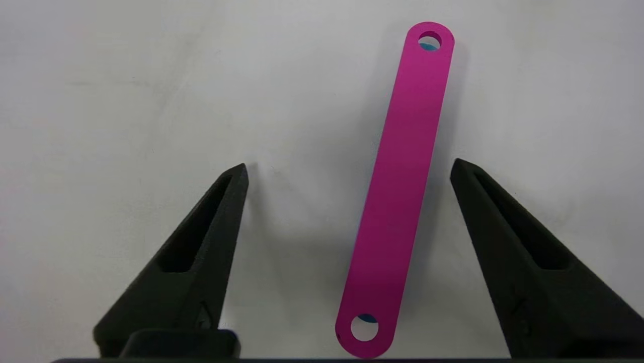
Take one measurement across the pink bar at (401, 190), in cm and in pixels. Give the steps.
Actual size ≈ 1.9 cm
Endpoints: (370, 183), (422, 196)
Size in pixels = √((422 - 370)² + (196 - 183)²) = 54 px
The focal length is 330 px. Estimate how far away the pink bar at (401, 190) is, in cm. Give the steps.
Depth = focal length · actual size / size in pixels = 330 · 1.9 / 54 = 11.6 cm
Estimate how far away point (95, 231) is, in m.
0.13
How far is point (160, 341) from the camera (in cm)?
6.0
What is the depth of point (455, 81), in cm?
14.3
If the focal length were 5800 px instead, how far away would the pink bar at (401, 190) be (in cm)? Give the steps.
Depth = focal length · actual size / size in pixels = 5800 · 1.9 / 54 = 204.1 cm
